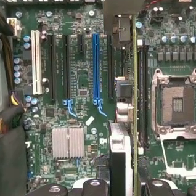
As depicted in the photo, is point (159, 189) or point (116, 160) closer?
point (159, 189)

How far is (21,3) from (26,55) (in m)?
0.071

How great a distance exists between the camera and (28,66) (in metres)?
0.341

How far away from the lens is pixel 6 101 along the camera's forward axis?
333 millimetres

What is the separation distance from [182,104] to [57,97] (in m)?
0.178

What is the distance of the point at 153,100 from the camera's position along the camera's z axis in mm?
344

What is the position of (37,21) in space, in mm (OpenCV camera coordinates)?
(-83, -105, 335)

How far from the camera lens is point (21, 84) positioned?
34.1 cm

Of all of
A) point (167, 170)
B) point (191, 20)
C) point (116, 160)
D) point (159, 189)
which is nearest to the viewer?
point (159, 189)

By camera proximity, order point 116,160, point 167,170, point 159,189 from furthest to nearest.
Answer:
point 167,170 → point 116,160 → point 159,189

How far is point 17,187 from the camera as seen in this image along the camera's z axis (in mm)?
293

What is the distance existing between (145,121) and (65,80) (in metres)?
0.127

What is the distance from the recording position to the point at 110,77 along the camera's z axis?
33.9cm

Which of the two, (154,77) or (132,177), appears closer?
(132,177)

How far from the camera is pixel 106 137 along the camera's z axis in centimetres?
35.0

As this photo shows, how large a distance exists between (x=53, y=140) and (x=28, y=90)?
0.254 feet

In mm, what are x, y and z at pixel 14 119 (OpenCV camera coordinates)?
(-103, 26, 305)

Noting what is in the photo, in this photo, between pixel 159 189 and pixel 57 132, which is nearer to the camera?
pixel 159 189

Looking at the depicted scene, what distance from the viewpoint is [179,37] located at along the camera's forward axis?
0.339 metres

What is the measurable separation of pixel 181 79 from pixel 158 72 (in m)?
0.035

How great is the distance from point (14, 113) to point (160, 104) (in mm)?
195

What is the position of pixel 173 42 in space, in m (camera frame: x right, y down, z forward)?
(0.106, -0.078, 0.335)

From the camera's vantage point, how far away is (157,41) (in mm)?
339
